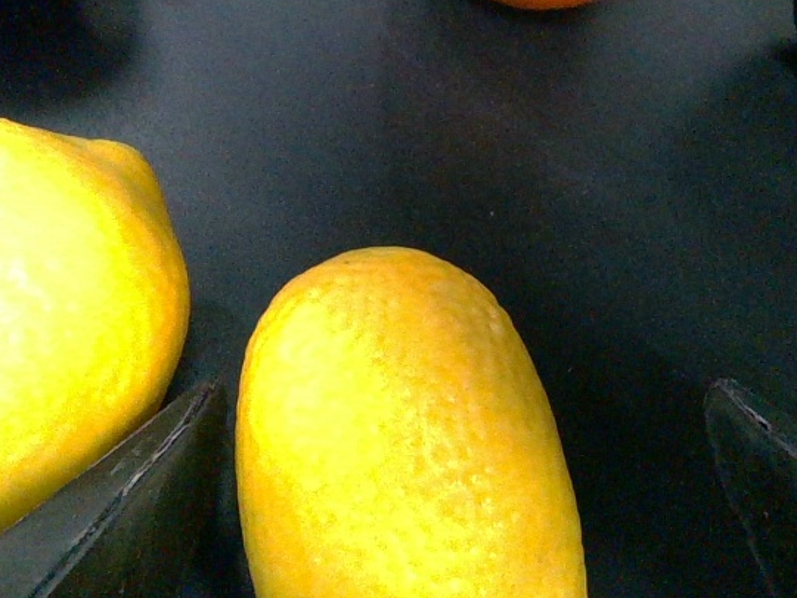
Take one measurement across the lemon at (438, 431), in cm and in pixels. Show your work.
Real size ≈ 4.9 cm
Endpoints: (235, 431), (557, 431)
Size in pixels = 557 - 235 = 322 px
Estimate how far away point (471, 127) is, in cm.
16.2
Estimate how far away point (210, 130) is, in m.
0.149
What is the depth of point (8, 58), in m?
0.149
